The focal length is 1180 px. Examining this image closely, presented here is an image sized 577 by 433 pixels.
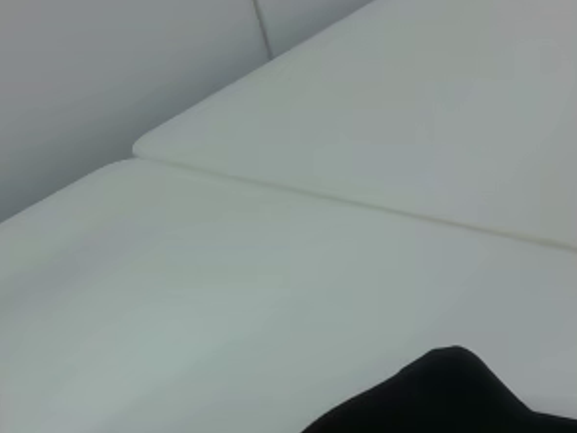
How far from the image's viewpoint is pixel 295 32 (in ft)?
3.49

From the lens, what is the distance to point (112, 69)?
96.4 cm

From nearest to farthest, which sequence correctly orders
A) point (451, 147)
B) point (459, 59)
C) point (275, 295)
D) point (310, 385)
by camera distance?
1. point (310, 385)
2. point (275, 295)
3. point (451, 147)
4. point (459, 59)

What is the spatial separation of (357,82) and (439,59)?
2.41 inches

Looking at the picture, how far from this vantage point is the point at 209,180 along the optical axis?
2.699ft

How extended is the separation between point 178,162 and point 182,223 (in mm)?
112

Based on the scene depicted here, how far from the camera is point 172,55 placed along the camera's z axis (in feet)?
3.27

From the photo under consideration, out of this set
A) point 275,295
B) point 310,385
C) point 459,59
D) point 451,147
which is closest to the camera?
point 310,385

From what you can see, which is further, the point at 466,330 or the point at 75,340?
the point at 75,340

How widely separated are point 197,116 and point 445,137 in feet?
0.82

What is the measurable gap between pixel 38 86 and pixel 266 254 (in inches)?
12.71

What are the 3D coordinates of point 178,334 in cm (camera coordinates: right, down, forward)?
(-5.9, 6.4, 63.4)

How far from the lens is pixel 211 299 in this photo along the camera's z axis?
0.66m

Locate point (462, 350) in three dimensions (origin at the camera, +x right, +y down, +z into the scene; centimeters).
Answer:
(7.7, 5.9, 52.7)

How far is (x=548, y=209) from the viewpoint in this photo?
643 mm

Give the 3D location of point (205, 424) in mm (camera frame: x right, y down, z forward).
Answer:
(-38, 97, 547)

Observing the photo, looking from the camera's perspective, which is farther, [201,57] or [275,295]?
[201,57]

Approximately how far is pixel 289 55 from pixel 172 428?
52.6 centimetres

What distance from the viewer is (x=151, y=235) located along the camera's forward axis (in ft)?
2.51

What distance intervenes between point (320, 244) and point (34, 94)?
34.6 cm

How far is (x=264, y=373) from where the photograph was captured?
57.5 cm

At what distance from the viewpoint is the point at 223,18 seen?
40.01 inches
